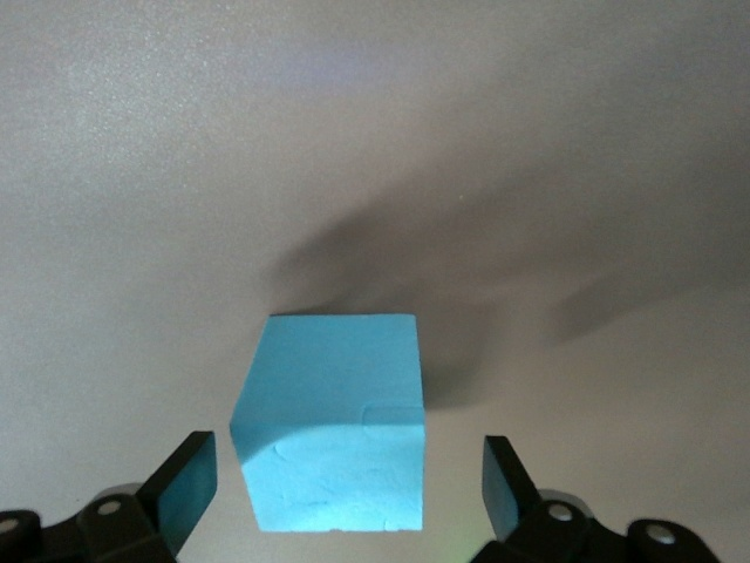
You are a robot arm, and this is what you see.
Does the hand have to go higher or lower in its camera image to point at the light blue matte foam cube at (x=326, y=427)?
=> Up
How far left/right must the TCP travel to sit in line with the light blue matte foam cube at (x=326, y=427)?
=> Left by 0.2 inches
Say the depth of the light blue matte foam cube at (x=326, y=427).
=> 5.4 inches
